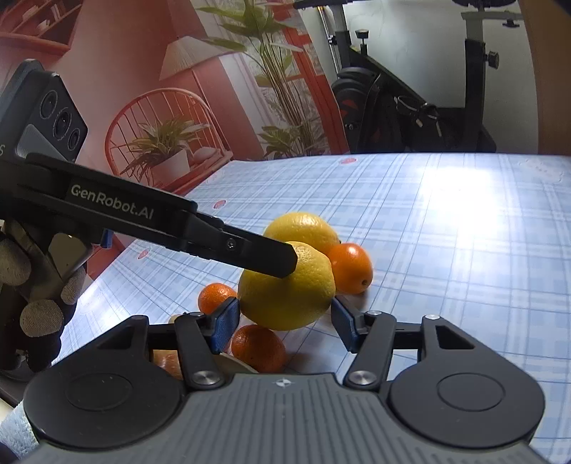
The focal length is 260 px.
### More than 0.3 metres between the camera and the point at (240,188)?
Yes

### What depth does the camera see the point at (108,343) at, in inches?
2.6 inches.

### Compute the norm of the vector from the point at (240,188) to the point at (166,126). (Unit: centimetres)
Straight line: 53.1 centimetres.

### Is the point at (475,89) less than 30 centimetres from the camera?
No

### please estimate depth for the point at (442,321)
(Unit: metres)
Somewhere near 0.078 metres.

